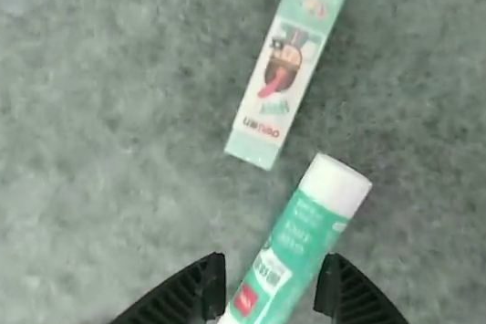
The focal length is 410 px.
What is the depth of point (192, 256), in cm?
15.4
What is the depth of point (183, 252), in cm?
15.4
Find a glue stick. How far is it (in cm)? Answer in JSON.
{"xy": [298, 245], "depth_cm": 12.8}
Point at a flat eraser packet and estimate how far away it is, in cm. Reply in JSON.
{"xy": [287, 68], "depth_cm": 12.4}
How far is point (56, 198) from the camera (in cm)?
15.8
